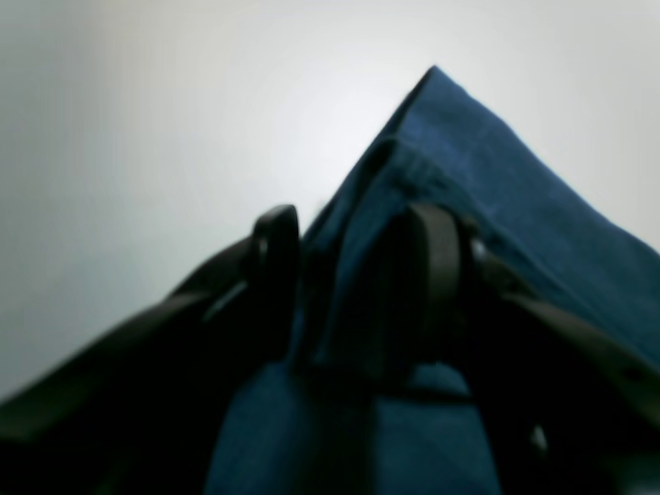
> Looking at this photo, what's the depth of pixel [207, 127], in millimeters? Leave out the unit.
133
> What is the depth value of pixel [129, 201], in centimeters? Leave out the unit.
12.4
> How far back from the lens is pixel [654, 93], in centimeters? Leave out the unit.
18.9
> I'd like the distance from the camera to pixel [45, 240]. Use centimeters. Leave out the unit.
11.7
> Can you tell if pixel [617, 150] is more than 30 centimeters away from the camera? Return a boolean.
false
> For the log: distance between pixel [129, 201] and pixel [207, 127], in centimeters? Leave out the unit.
3.6
